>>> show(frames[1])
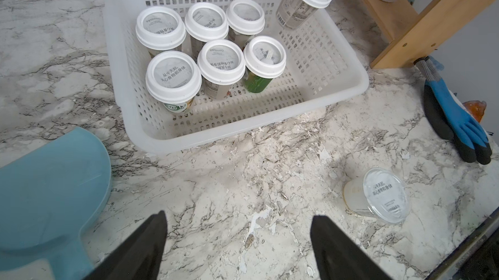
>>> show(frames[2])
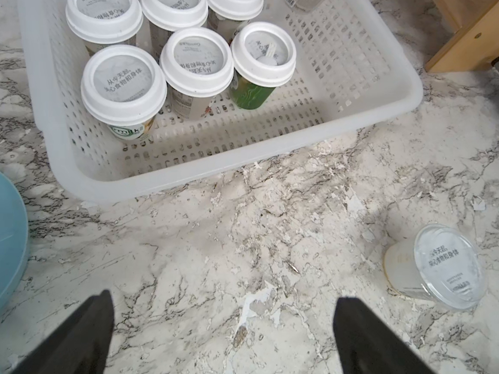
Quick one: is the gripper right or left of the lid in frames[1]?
right
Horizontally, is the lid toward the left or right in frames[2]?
left
